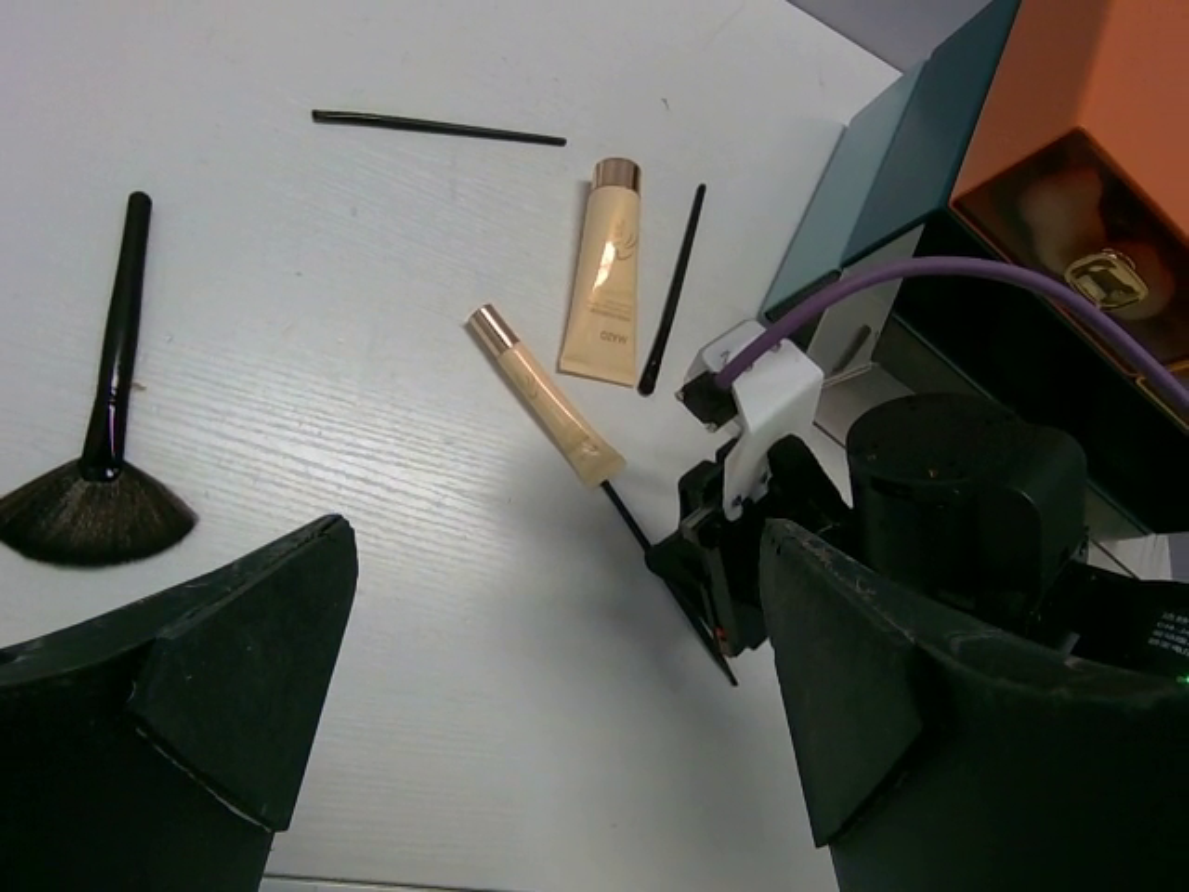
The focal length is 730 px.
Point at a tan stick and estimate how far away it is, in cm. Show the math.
Position in the image: (545, 394)
Endpoints: (471, 316), (608, 477)
Apparent size = √((608 - 471)² + (477 - 316)²) = 211 px
Physical size ≈ 12.6 cm
Distance = focal length · physical size / apparent size = 730 · 12.6 / 211 = 43.6 cm
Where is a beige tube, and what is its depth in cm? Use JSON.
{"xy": [604, 270], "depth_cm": 46.1}
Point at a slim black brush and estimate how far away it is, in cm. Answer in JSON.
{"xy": [675, 290], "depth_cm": 50.4}
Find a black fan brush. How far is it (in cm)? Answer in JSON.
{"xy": [93, 465], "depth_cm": 33.6}
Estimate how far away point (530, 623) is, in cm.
41.3
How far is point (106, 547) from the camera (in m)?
0.333
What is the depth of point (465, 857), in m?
0.371
